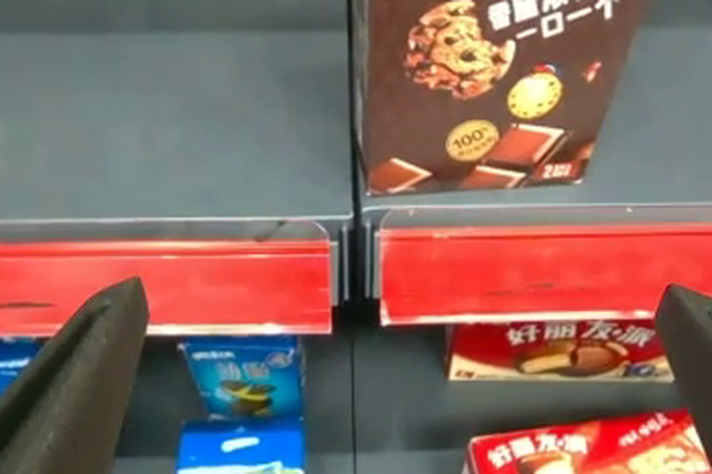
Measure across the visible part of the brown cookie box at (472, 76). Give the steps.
Real size ≈ 9.3 cm
Endpoints: (357, 76), (617, 76)
Size in pixels = 617 − 357 = 260 px
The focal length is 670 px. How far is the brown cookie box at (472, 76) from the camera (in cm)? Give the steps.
Distance = focal length × real size ÷ size in pixels = 670 × 9.3 ÷ 260 = 24.0 cm
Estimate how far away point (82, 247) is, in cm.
27.3
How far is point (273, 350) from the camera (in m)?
0.58
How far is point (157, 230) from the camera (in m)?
0.28
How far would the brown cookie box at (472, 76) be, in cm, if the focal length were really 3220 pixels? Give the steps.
Distance = focal length × real size ÷ size in pixels = 3220 × 9.3 ÷ 260 = 115.2 cm
